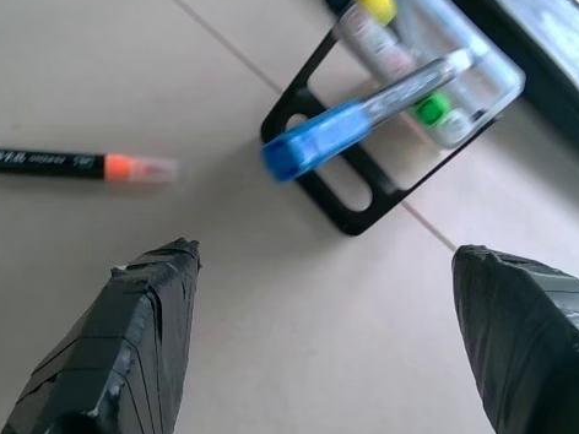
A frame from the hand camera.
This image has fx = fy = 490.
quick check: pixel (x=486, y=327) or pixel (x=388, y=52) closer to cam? pixel (x=486, y=327)
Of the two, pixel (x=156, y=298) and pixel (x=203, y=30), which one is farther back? pixel (x=203, y=30)
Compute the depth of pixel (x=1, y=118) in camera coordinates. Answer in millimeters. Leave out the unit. 228
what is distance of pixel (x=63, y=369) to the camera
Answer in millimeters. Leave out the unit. 60
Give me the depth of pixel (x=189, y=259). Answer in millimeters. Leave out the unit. 98
